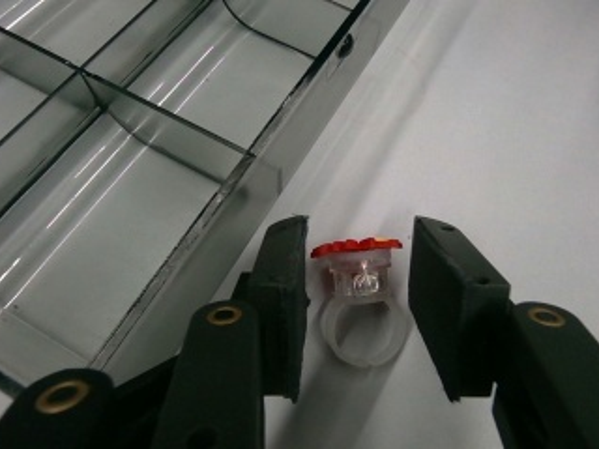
### Let me know whether the spot at [407, 420] is farther from the camera than 8 inches. Return a boolean.
False

### Need the farther of the spot at [493, 32] and the spot at [73, 188] from the camera.
The spot at [493, 32]

### Give the depth of the spot at [375, 83] relative to the camera. (Unit: inches) Round it.
6 inches

### At what distance from the camera does the spot at [538, 55] appear in inches? Round it.
6 inches

### What depth does the camera see the spot at [390, 311] at in inches? Round it.
4 inches

### How far is the spot at [81, 36] from where the picture was taken in inches? Round it.
6 inches

### Could you tell me how far apart the spot at [390, 311] and the spot at [73, 188] really are in inches? Round it.
4 inches

